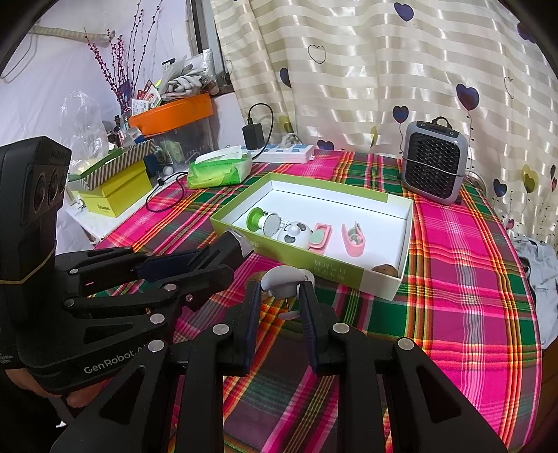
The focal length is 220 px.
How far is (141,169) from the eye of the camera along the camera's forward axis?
465 millimetres

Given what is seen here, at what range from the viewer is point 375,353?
0.212 ft

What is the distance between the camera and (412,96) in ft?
1.096

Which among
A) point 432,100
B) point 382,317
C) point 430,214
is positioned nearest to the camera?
point 382,317

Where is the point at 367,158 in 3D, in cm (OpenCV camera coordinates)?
(22.0, -18.6, 47.7)

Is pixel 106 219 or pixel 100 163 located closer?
pixel 100 163

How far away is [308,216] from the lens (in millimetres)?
309

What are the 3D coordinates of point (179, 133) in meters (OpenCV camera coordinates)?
(-0.287, -0.289, 0.525)

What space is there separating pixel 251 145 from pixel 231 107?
194 mm

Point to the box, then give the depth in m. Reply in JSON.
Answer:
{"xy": [401, 272], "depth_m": 0.176}

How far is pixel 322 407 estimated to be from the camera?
0.122 metres

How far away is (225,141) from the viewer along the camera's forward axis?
676 millimetres

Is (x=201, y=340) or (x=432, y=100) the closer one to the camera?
(x=201, y=340)

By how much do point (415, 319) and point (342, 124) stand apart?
0.471 meters

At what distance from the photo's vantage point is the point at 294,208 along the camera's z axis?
0.330 meters

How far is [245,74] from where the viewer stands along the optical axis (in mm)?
463

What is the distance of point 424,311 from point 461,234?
165mm

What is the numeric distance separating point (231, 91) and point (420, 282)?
68.9 cm
